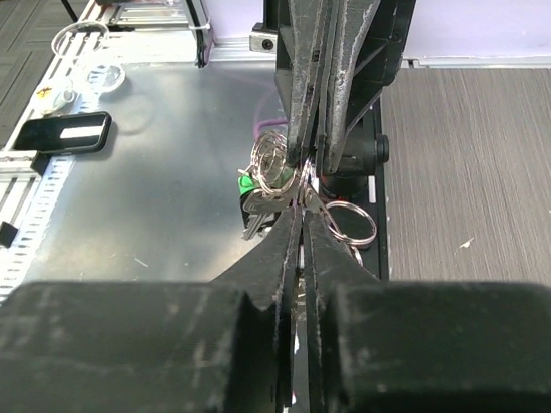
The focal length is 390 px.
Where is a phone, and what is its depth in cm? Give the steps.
Pixel: (76, 133)
Edge pixels: (16, 140), (108, 130)
Apparent span = √((108 - 16)² + (140 - 130)²) = 93 px
True span ≈ 14.8 cm
Distance = focal length × true span / apparent span = 390 × 14.8 / 93 = 62.1 cm
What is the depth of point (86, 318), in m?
0.032
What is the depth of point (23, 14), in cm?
212.8
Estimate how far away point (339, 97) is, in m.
0.138
